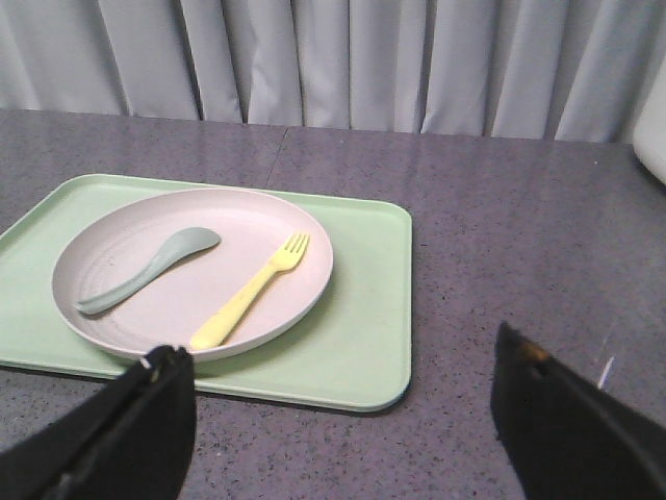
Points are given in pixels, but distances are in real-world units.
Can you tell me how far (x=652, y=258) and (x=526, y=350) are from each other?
483 mm

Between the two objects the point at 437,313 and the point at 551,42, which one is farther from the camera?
the point at 551,42

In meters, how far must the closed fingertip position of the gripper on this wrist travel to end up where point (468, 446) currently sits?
0.249

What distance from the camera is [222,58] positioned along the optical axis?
0.714m

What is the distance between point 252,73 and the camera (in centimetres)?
72.9

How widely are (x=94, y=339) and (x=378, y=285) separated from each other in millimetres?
227

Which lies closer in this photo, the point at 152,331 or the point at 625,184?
the point at 152,331

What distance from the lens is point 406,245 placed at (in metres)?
0.494

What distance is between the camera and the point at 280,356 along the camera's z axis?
38.1cm

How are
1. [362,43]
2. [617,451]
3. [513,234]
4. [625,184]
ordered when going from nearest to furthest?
[617,451], [513,234], [625,184], [362,43]

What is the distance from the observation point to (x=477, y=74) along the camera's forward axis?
0.701 meters

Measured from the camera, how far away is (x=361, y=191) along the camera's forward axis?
598mm

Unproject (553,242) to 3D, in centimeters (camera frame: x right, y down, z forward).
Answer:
(22.6, 0.4, 52.0)

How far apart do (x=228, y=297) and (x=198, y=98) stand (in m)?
0.430

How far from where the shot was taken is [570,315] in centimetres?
43.1

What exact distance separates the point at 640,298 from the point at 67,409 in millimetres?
462

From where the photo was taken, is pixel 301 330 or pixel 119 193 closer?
pixel 301 330

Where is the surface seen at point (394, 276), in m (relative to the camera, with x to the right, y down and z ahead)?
(0.059, 0.035, 0.460)

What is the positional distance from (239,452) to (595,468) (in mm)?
281

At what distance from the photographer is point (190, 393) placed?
0.113m

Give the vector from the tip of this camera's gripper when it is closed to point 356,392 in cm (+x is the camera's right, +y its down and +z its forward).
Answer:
(1.6, 7.5, 24.0)

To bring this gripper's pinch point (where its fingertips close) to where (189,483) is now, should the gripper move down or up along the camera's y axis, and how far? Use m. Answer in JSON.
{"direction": "down", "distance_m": 0.112}

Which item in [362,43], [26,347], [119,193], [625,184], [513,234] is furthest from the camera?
[362,43]

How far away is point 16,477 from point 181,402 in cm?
4.3

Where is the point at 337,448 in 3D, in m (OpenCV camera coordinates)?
(0.005, 0.132, 0.324)

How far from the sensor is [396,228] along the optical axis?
20.65 inches

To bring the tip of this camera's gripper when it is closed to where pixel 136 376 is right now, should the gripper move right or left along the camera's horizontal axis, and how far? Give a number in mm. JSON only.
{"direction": "left", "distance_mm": 39}
